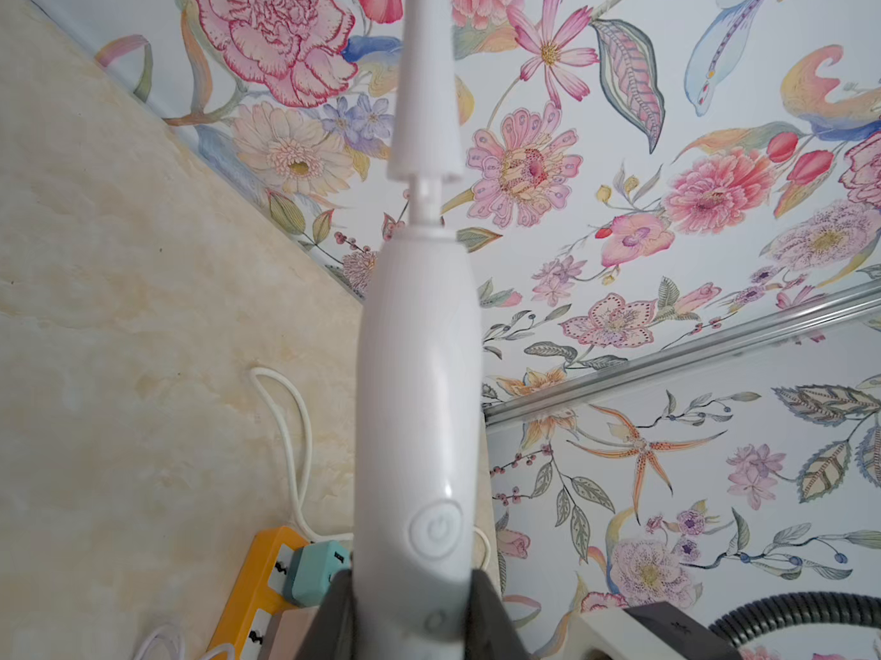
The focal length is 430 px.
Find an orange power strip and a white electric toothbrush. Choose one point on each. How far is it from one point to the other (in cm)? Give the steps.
Orange power strip: at (255, 602), depth ~ 33.5 cm
White electric toothbrush: at (395, 498), depth ~ 6.7 cm
Offset across the image ~ 20.2 cm
Depth offset = 33.5 - 6.7 = 26.8 cm
Total distance = sqrt(offset across the image**2 + depth offset**2) = sqrt(20.2**2 + 26.8**2) = 33.6 cm
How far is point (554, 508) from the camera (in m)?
0.823
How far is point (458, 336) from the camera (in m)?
0.068
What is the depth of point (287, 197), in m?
0.550
